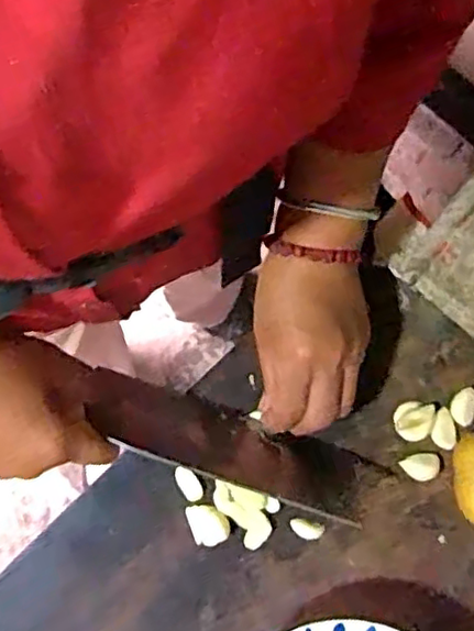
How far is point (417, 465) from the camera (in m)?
0.48
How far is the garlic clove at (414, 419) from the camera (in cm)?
48.6
